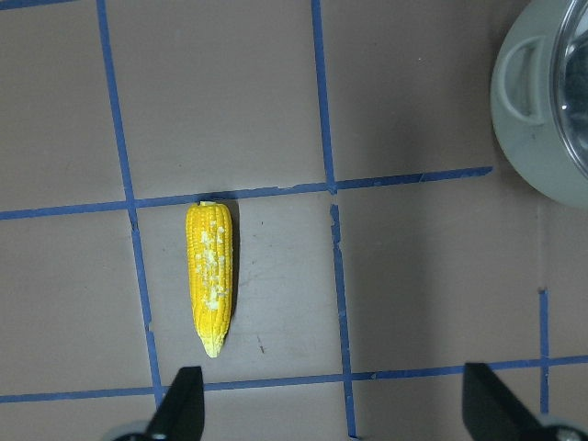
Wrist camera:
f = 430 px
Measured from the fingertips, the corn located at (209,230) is 32.0 centimeters away.
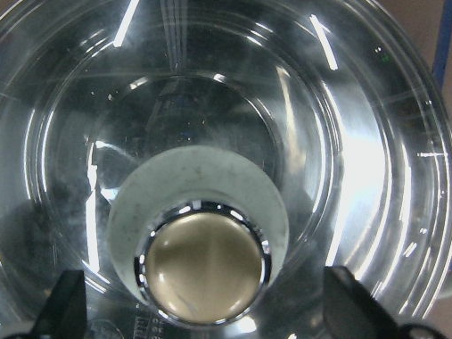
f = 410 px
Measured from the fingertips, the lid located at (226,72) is 14.1 centimeters away.
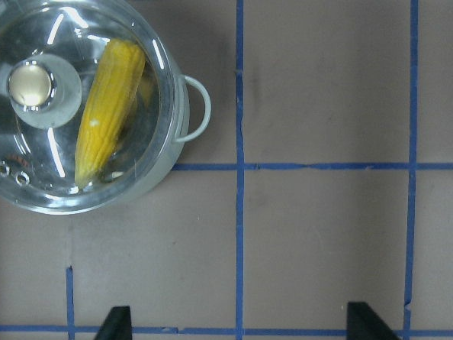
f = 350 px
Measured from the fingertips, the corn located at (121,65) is 32.6 centimeters away.
